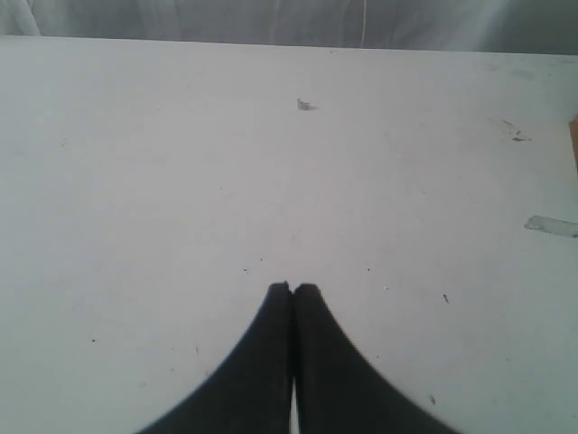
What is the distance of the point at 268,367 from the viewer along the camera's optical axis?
0.08 metres

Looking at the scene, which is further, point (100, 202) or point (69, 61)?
point (69, 61)

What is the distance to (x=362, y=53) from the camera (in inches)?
26.52

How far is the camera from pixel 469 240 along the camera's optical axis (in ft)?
1.17

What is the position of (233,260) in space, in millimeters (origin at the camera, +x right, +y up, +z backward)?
(-40, -47, -329)

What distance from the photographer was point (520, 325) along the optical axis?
0.29 meters

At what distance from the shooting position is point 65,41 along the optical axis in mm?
683

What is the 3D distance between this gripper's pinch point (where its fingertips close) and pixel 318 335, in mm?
32

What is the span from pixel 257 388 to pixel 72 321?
255mm

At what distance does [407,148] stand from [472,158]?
6.5 cm

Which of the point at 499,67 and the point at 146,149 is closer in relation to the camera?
the point at 146,149

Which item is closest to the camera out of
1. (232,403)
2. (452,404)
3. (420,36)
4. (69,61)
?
(232,403)

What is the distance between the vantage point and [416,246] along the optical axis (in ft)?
1.14

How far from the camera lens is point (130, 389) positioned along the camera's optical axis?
0.821 feet

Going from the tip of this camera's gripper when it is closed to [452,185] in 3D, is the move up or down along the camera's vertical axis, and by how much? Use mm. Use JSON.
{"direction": "up", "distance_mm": 42}

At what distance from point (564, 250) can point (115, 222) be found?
13.99 inches

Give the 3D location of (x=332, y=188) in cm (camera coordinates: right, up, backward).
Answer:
(4.1, 0.8, -40.5)

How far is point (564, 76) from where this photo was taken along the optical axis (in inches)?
24.76

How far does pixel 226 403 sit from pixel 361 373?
0.076 ft

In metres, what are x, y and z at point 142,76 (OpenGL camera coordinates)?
(-0.191, 0.158, -0.587)

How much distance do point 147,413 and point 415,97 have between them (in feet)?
1.53

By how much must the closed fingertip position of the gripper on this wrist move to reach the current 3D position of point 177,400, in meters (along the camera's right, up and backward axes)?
(-0.062, -0.079, -0.126)

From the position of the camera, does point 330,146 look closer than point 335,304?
No

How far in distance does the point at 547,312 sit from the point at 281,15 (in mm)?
566

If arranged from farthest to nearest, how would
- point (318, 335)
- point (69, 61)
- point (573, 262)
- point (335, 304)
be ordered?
point (69, 61) > point (573, 262) > point (335, 304) > point (318, 335)

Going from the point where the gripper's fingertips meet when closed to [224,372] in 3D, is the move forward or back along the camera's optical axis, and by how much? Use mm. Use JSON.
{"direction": "back", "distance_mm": 43}

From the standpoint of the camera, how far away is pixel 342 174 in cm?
42.2
